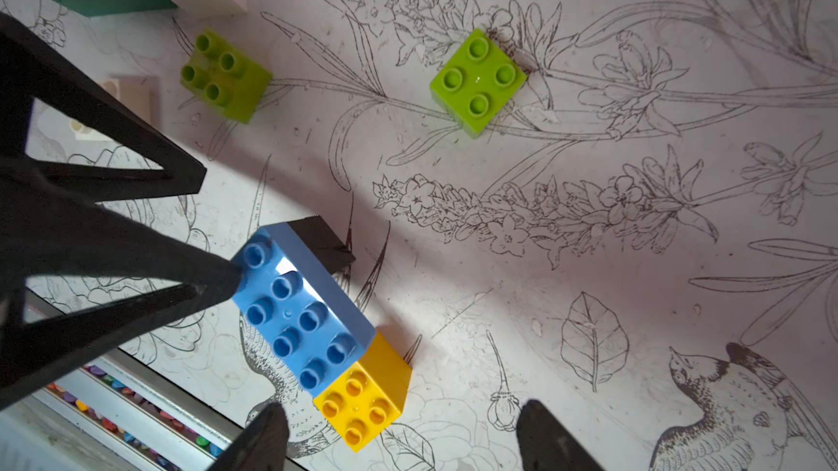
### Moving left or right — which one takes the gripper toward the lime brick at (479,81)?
right

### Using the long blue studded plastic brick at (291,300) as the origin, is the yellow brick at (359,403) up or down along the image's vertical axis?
down

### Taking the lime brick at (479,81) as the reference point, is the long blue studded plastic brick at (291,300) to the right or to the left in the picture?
left

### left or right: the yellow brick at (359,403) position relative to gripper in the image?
left

